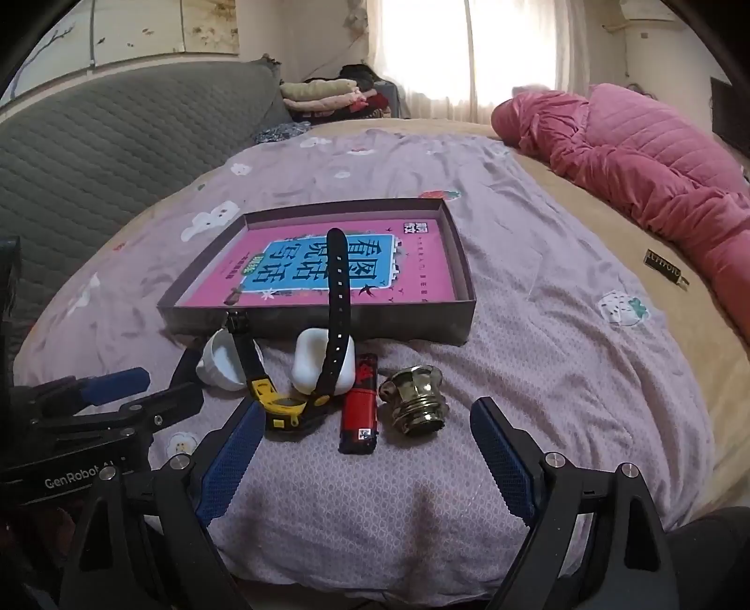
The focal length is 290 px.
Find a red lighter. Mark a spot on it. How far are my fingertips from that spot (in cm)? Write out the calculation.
Where the fingertips would meet: at (372, 401), depth ≈ 12.9 cm
Red lighter: at (360, 401), depth ≈ 18.9 cm
Forward = object depth - fingertip depth = 18.9 - 12.9 = 6.0 cm
Right of the fingertips ≈ -0.7 cm
Down from the fingertips ≈ 1.7 cm
Distance = √(forward² + right² + down²) = √(6.0² + (-0.7)² + 1.7²) = 6.3 cm
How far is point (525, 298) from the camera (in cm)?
26.0
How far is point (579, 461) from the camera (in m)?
0.141
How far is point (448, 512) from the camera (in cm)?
13.3
